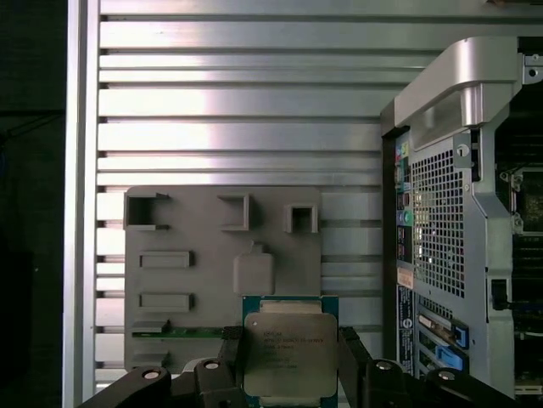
The grey fixture tray at (186,281) from the cpu at (291,364), distance? Give it in inches. -> 10 inches
Point (262,308) from point (162,175), distance? Give it in inches. -> 11 inches
Point (156,161) from point (368,141), distance? Give it in inches. -> 10 inches
Point (160,361) from point (103,258), distance? Give it in inches. -> 5 inches
How do the cpu at (291,364) and the grey fixture tray at (186,281) compare, which is closer to the camera? -> the cpu
From where this photo was taken, how far away is point (162,175)? Give it in inches. -> 15 inches
Looking at this photo, what's the depth of point (103,258)? Give it in inches. -> 15 inches
Less than 30 inches between the lens and point (160,361)? (Y/N) -> Y
